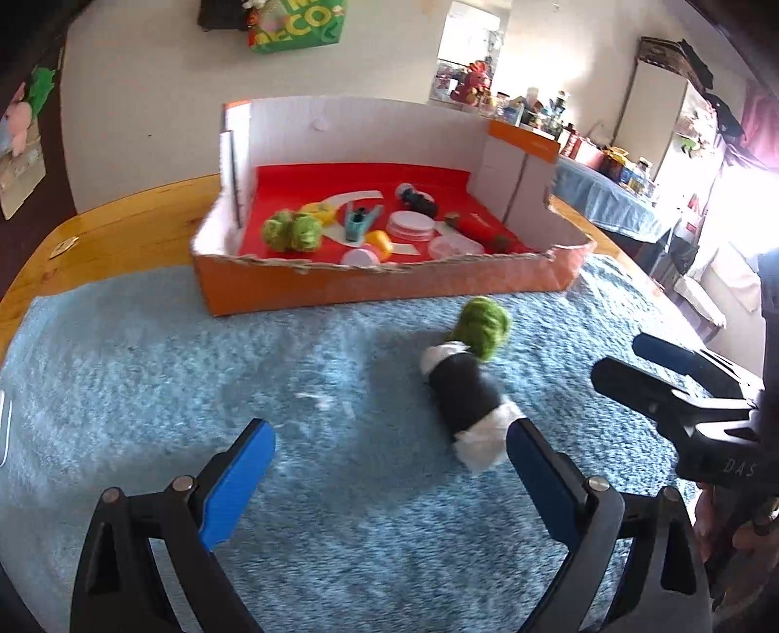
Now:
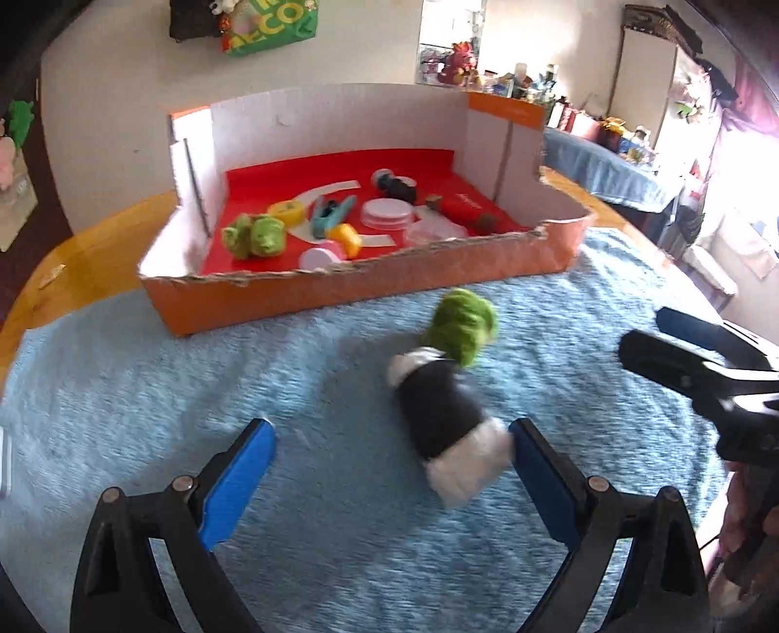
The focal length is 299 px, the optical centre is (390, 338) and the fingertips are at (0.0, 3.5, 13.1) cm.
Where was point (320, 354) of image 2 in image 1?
[361, 341]
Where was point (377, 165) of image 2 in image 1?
[399, 179]
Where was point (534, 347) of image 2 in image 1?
[537, 351]
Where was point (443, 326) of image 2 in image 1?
[467, 326]
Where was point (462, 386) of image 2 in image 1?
[485, 374]
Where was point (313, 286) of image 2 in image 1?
[352, 282]
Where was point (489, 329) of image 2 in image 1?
[503, 332]
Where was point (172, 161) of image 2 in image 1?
[219, 149]
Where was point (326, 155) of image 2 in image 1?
[353, 163]
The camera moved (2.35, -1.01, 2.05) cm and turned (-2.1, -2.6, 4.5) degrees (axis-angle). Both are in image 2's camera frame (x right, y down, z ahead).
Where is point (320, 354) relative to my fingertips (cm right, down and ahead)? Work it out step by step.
Match in image 1: (361, 341)
Lens distortion: small
Corrected for the turn = (361, 341) rotated by (2.1, 2.6, -4.5) degrees = (375, 332)
Shift in x = 375 - 320 = 55 px
Pixels from centre = 375 - 390 = -15 px
Depth = (focal length · move right - pixels from centre · move ahead) / shift = (299 · 2.35 - (-15) · 2.05) / 55 = (702.65 - (-30.75)) / 55 = 733.4 / 55 = 13.3 cm
Right of the camera = (x - centre x) · depth / focal length = (320 - 390) · 13.3 / 299 = -3.1 cm
Down from the camera = (y - centre y) · depth / focal length = (354 - 338) · 13.3 / 299 = 0.7 cm
Offset = (right, down, depth) - fingertips = (-3.1, 0.7, 13.3) - (0.0, 3.5, 13.1) = (-3.1, -2.8, 0.2) cm
If I closed now, would that point be between the fingertips? no
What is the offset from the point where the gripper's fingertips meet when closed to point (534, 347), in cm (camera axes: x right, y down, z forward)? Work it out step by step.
Match in image 1: (537, 351)
Lens distortion: too large to triangulate
Depth by eye ≈ 14.9 cm
Right of the camera ≈ 7.8 cm
Down from the camera ≈ 0.5 cm
Offset = (right, down, depth) - fingertips = (7.8, 0.5, 14.9) - (0.0, 3.5, 13.1) = (7.8, -3.0, 1.8) cm
If I closed now, would that point be between the fingertips? no
